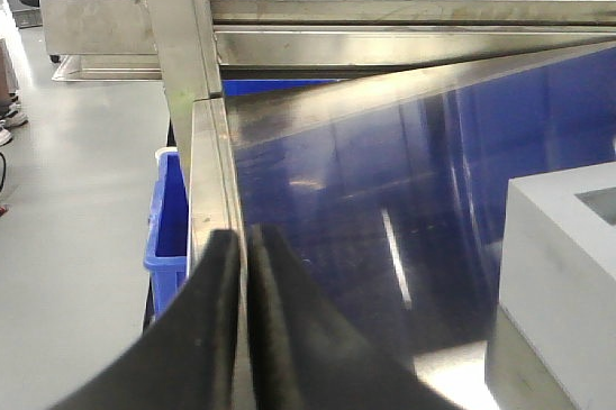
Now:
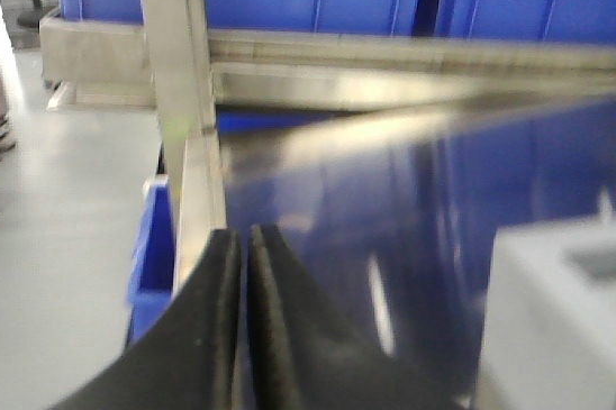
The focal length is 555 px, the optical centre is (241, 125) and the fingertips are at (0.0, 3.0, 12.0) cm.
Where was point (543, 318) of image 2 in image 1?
[561, 259]
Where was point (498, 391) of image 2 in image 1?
[517, 332]
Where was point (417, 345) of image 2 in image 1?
[434, 292]
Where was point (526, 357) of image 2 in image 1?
[544, 299]
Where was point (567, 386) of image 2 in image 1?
[587, 325]
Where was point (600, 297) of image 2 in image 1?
out of view
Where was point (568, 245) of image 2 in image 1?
[584, 187]
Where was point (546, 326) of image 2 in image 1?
[565, 266]
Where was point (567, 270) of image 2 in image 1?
[584, 212]
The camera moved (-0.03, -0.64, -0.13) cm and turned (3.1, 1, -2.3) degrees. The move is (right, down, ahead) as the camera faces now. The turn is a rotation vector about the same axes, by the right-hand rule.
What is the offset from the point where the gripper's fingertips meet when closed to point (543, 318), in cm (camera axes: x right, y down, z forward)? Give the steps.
In image 1: (561, 259)
Lens distortion: small, but the shift is too small to rely on once the turn is undone
Estimated depth ≈ 24.4 cm
Right of the camera ≈ 13.1 cm
Down from the camera ≈ 8.4 cm
Offset = (right, down, depth) − fingertips = (13.1, 8.4, 24.4) − (0.0, 3.0, 12.0) = (13.1, 5.4, 12.4) cm
If I closed now, would that point be between the fingertips? no
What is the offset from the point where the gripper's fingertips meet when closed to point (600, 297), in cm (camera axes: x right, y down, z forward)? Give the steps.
In image 1: out of view, so can't triangulate
Estimated depth ≈ 23.3 cm
Right of the camera = (x − centre x) × depth ÷ focal length = (600 − 241) × 23.3 ÷ 555 = 15.1 cm
Down from the camera = (y − centre y) × depth ÷ focal length = (297 − 125) × 23.3 ÷ 555 = 7.2 cm
Offset = (right, down, depth) − fingertips = (15.1, 7.2, 23.3) − (0.0, 3.0, 12.0) = (15.1, 4.2, 11.3) cm
If I closed now, would that point be between the fingertips? no
